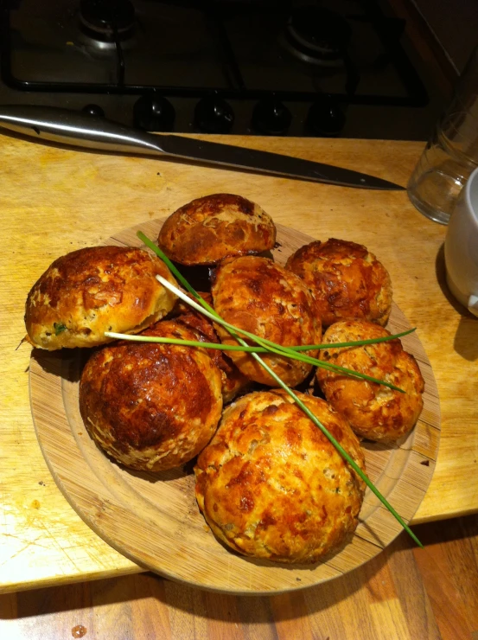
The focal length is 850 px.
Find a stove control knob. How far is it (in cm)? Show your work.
Position in the image: (154, 113)
Edge pixels: (133, 107), (174, 120)
Apparent span = √((174 - 133)² + (120 - 107)²) = 43 px
True span ≈ 3.9 cm
Depth = focal length × true span / apparent span = 850 × 3.9 / 43 = 77.1 cm
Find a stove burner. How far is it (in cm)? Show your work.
Position in the image: (317, 35)
Edge pixels: (288, 22), (345, 48)
Apparent span = √((345 - 288)² + (48 - 22)²) = 63 px
True span ≈ 6.7 cm
Depth = focal length × true span / apparent span = 850 × 6.7 / 63 = 90.4 cm
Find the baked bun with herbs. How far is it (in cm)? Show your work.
Position in the image: (279, 480)
Edge pixels: (239, 399), (321, 558)
Apparent span = √((321 - 239)² + (558 - 399)²) = 179 px
True span ≈ 11.0 cm
Depth = focal length × true span / apparent span = 850 × 11.0 / 179 = 52.2 cm
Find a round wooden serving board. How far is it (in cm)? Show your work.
Position in the image: (172, 501)
Edge pixels: (47, 463), (421, 497)
Apparent span = √((421 - 47)² + (497 - 463)²) = 376 px
True span ≈ 24.0 cm
Depth = focal length × true span / apparent span = 850 × 24.0 / 376 = 54.3 cm
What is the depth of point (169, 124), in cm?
79.8
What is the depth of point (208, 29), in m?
0.888
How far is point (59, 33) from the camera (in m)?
0.839
